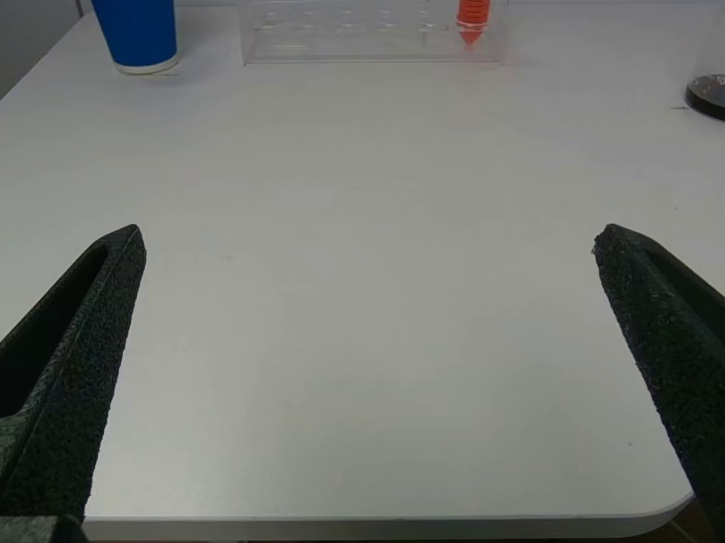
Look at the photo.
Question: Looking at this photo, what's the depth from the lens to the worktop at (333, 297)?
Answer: about 29.8 centimeters

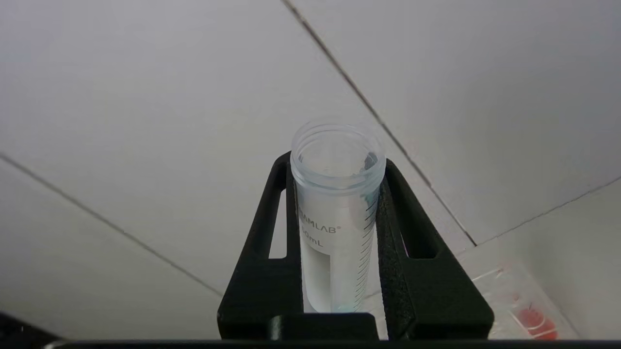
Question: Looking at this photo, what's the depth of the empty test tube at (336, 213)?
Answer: about 11.0 centimeters

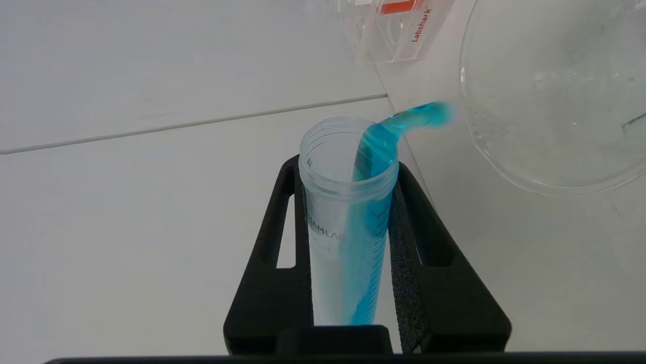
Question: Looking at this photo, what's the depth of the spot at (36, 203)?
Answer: about 34.3 centimeters

